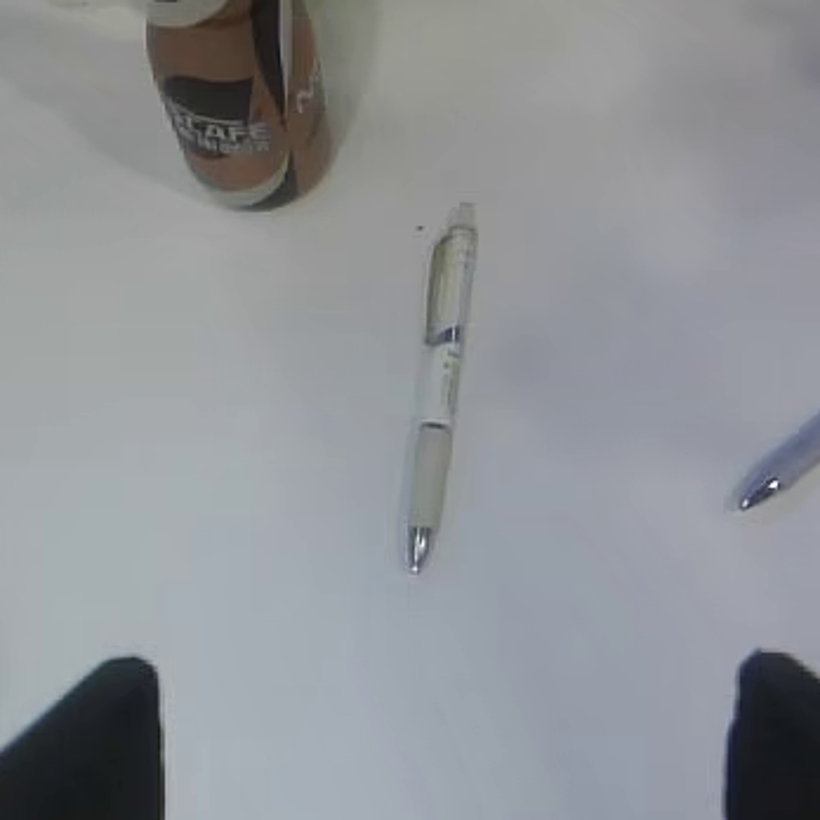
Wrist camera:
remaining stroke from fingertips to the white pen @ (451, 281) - 0.332 m
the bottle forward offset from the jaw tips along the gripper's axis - 0.291 m
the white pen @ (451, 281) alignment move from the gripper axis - 0.006 m right, 0.032 m down
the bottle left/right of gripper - Left
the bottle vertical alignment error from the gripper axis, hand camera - 0.048 m up
